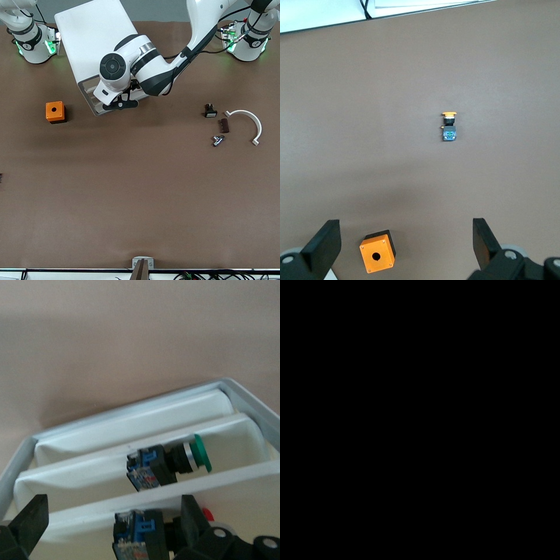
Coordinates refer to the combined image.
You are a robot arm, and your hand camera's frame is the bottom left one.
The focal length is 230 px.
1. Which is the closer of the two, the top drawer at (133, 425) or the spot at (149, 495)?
In the depth comparison of the top drawer at (133, 425) and the spot at (149, 495), the closer one is the spot at (149, 495).
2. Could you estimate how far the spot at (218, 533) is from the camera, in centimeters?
Relative to the camera, the spot at (218, 533) sits at a depth of 10.6 centimeters.
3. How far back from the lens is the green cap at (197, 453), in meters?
Seen from the camera, the green cap at (197, 453) lies at a depth of 0.208 meters.
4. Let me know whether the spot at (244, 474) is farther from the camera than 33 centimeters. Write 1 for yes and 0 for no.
0
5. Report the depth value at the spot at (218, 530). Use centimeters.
The spot at (218, 530) appears at a camera distance of 10.9 centimeters.
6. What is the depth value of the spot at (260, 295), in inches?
The spot at (260, 295) appears at a camera distance of 9.6 inches.
